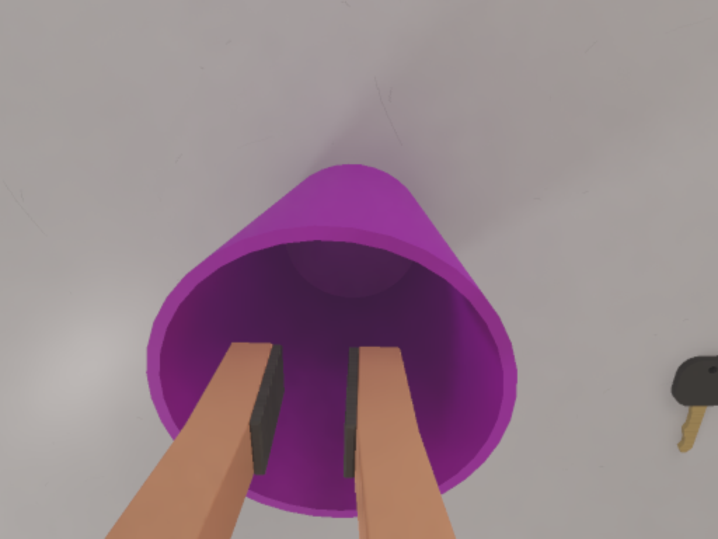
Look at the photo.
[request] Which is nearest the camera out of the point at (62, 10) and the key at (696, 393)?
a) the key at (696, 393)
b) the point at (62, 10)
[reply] b
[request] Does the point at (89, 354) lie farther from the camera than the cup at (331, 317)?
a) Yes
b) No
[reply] a
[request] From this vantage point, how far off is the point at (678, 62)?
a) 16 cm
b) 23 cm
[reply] a
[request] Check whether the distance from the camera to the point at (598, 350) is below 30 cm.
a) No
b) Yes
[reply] b
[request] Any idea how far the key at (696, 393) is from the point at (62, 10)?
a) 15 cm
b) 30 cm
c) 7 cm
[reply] b
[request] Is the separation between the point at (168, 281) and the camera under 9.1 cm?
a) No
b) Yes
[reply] a
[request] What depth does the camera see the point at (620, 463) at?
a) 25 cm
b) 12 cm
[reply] a
